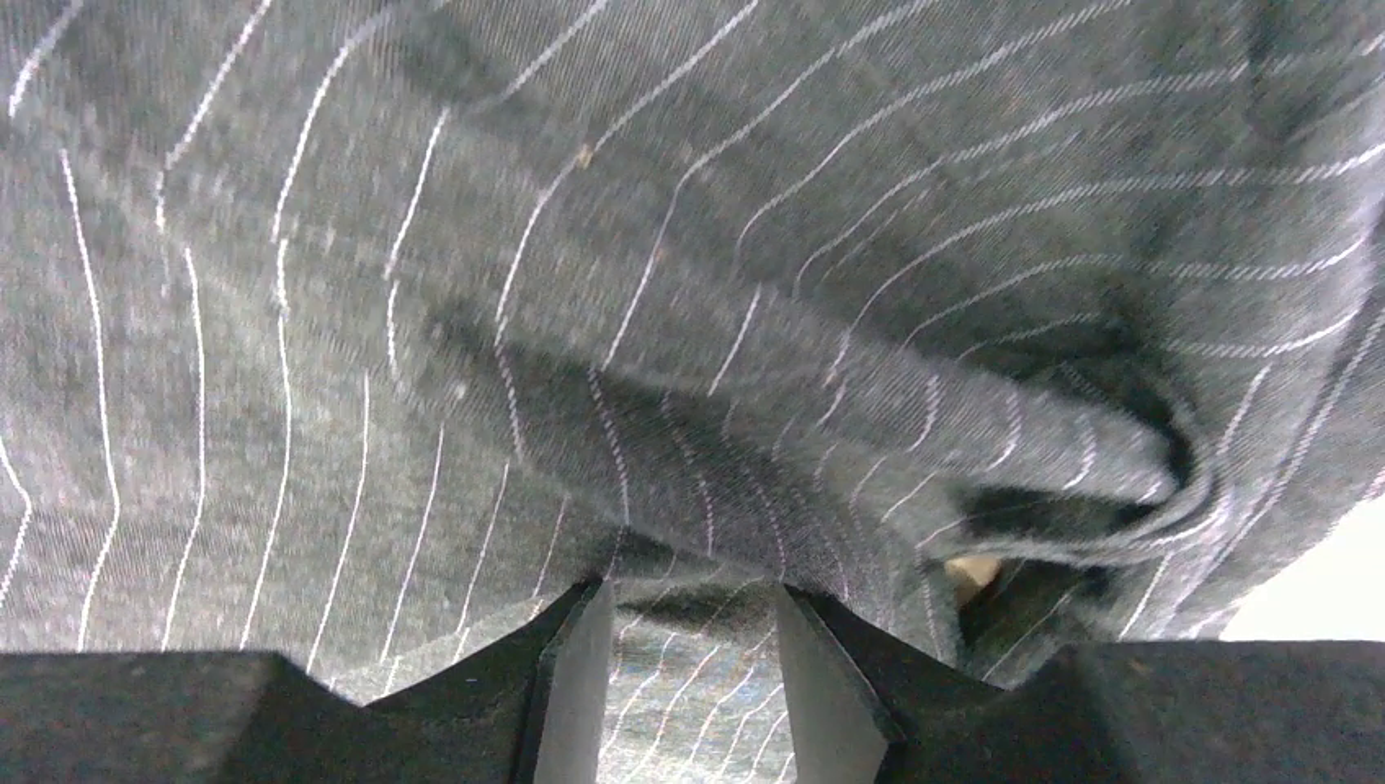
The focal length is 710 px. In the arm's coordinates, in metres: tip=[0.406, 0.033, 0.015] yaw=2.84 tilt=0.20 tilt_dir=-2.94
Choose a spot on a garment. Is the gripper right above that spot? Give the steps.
Garment: pixel (714, 298)
Going straight down, the gripper lands at: (693, 574)
Error right in the image ≈ 0.004 m
Error up in the image ≈ 0.061 m
Image right, in the arm's axes = (cos(yaw), sin(yaw)) = (cos(2.84), sin(2.84)) = (-0.955, 0.297)
Image up, in the arm's axes = (-sin(yaw), cos(yaw)) = (-0.297, -0.955)
Move = error right · image right + error up · image up = 0.004 · (-0.955, 0.297) + 0.061 · (-0.297, -0.955) = (-0.022, -0.057) m
Goal = tip + move = (0.406, 0.033) + (-0.022, -0.057) = (0.384, -0.024) m
Length of the move = √((-0.022)² + (-0.057)²) = 0.061 m
Lined up (within 0.02 m)? 0.061 ≥ 0.02, so no
